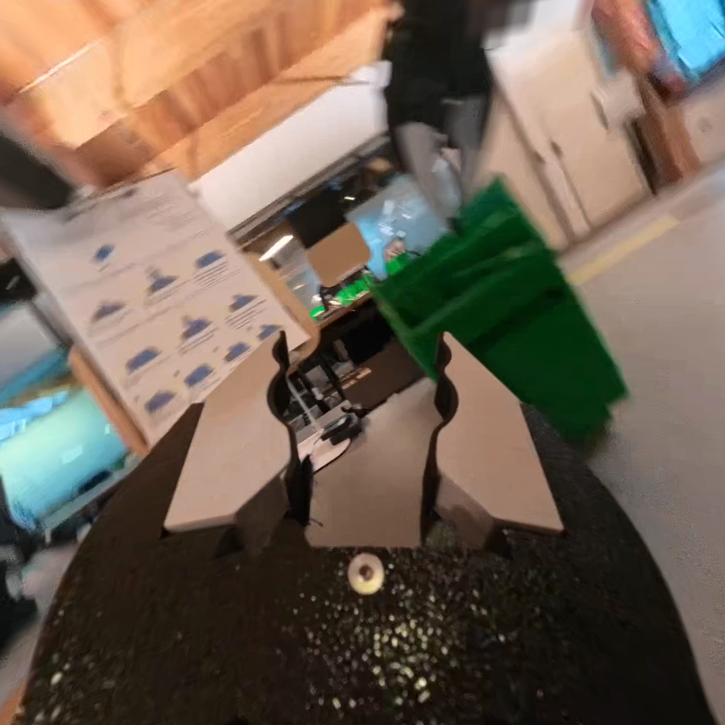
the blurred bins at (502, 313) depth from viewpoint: 189 mm
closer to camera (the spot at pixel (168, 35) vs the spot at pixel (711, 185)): The spot at pixel (711, 185)
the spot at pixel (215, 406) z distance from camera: 89 mm
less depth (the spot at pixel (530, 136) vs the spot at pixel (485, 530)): The spot at pixel (485, 530)
